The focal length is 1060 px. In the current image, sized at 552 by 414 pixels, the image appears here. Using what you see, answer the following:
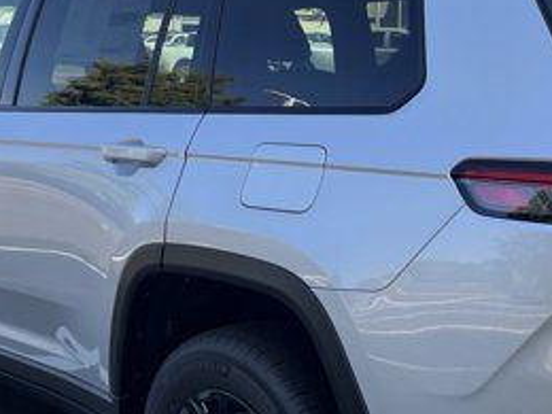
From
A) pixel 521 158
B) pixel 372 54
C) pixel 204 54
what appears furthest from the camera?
pixel 204 54

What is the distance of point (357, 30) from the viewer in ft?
8.60

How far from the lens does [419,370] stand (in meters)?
2.26

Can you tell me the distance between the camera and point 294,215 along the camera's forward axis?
2510mm

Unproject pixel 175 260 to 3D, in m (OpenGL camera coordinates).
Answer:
(-0.27, -0.14, -2.84)

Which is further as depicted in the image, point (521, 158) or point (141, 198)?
point (141, 198)

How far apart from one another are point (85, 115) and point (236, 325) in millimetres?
926

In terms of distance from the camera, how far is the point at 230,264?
2664 mm

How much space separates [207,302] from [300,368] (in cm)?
47

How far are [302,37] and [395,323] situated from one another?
87 centimetres

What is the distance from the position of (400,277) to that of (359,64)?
1.93 ft

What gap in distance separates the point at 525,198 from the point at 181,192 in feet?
3.46

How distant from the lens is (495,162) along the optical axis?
2155 millimetres

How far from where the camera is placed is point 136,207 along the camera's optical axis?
3.00 m

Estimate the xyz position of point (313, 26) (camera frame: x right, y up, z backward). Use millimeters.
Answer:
(98, 466, -2745)

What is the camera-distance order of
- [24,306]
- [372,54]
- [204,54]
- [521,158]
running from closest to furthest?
[521,158]
[372,54]
[204,54]
[24,306]

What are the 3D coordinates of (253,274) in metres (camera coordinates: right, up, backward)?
(-0.05, -0.17, -2.59)

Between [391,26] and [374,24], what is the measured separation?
7 cm

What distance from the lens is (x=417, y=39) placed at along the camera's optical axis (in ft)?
7.98

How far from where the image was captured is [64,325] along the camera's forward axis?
11.1 ft

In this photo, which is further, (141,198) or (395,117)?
(141,198)

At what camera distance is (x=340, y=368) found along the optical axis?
241cm

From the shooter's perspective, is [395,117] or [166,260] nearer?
[395,117]
